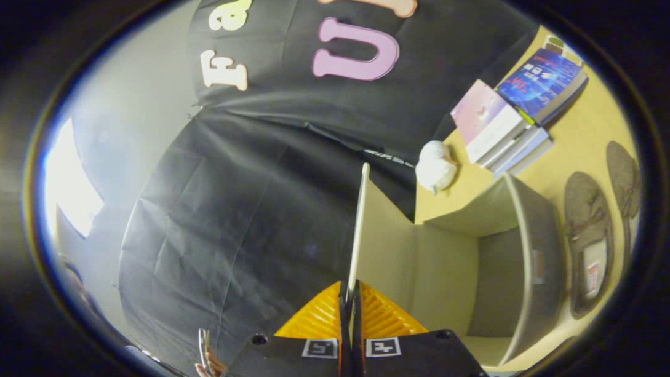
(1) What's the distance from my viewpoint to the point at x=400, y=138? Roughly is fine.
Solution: Depth: 90 cm.
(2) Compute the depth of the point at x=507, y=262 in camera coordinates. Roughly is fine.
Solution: About 23 cm.
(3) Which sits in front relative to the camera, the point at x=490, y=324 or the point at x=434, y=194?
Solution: The point at x=490, y=324 is nearer.
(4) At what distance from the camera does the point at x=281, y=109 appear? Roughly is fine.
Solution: Approximately 95 cm.
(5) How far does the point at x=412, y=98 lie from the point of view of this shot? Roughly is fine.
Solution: Maybe 71 cm.
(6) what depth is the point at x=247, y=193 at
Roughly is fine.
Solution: It's 82 cm away.
